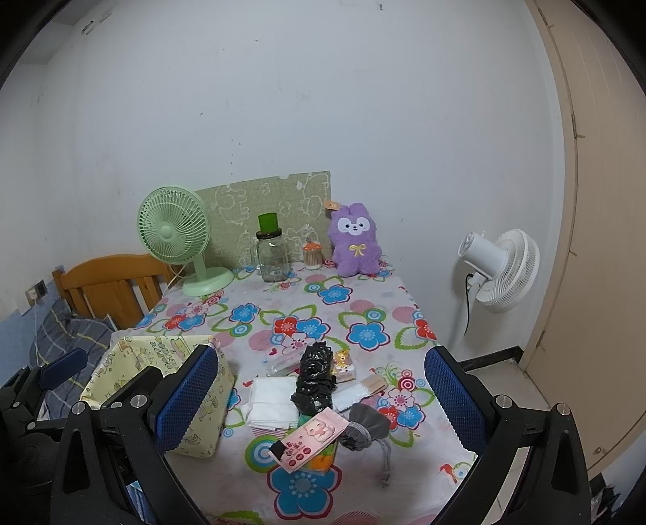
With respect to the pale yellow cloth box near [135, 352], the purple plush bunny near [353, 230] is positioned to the right in the frame.
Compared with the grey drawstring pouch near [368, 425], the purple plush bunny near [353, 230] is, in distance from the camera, farther.
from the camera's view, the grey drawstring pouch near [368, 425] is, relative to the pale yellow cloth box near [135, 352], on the right.
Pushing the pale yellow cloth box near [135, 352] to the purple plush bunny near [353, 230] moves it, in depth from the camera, farther
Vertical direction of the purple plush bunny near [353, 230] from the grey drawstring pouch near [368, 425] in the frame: up
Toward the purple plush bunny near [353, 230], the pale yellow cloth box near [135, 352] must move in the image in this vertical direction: up.
